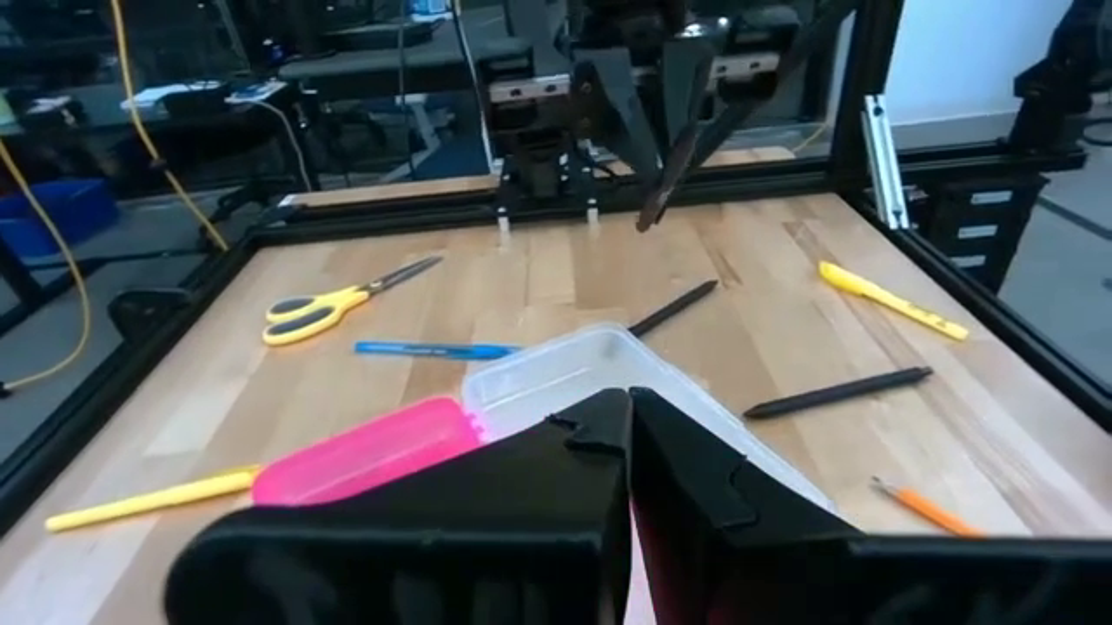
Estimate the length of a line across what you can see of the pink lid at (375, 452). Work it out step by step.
Real size ≈ 13.6 cm
Endpoints: (255, 498), (469, 417)
Apparent size = √((469 - 255)² + (498 - 417)²) = 229 px
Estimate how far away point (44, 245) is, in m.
2.720
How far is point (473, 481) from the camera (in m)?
0.061
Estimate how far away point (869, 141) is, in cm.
61.6
